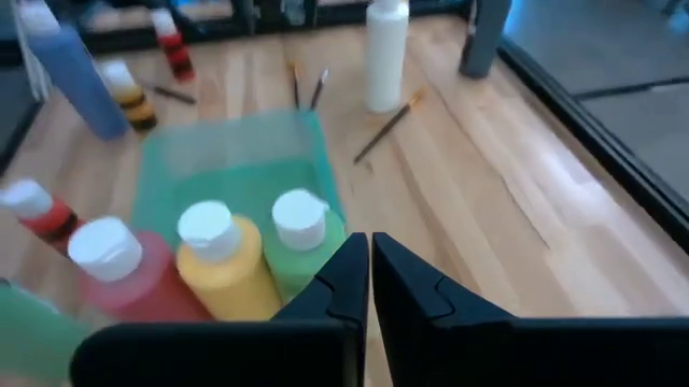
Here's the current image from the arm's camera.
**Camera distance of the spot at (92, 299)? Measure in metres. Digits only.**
0.184

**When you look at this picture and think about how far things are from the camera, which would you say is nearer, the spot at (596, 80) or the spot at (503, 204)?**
spot at (503, 204)

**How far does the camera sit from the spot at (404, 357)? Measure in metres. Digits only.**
0.076

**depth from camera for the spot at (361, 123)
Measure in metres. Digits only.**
0.485

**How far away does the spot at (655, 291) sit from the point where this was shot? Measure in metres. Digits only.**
0.319

